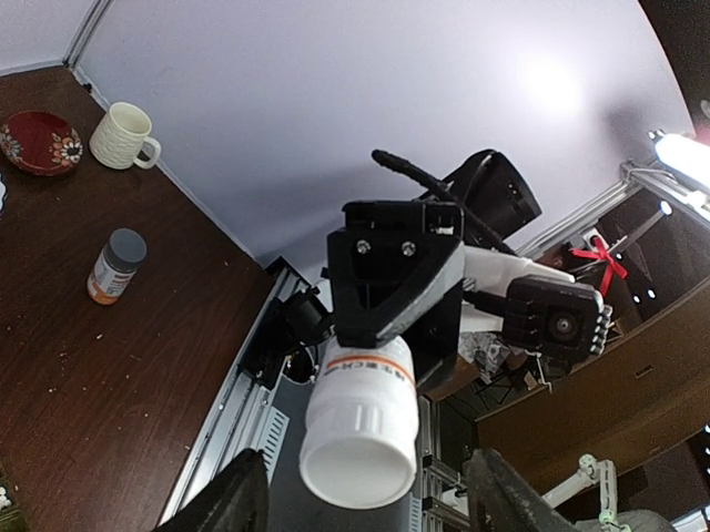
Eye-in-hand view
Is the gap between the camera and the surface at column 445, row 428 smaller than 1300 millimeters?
No.
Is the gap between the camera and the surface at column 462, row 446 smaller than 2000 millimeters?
No.
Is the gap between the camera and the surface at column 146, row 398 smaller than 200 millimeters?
No.
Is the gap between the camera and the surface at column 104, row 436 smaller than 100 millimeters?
No.
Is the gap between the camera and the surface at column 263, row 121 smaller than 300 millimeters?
No.
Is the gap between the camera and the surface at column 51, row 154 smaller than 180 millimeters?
No.
